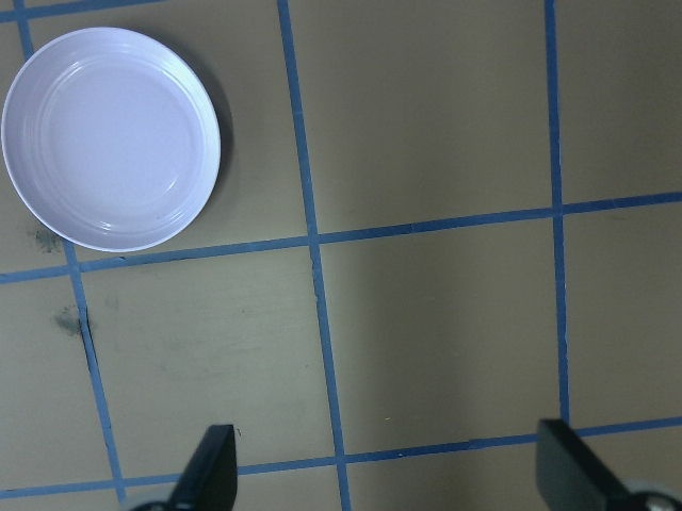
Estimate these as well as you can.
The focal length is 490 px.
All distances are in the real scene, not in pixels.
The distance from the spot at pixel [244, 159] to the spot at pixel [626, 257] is 38.8 cm.
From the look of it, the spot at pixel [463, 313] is 50.0 cm from the camera.
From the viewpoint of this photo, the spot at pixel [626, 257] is 49.0 cm away.
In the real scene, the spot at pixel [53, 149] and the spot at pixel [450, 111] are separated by 37.6 cm, point to point.
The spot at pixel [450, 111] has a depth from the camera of 46.5 cm.
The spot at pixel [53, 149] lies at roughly 46.4 cm from the camera.
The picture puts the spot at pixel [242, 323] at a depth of 50.1 cm.
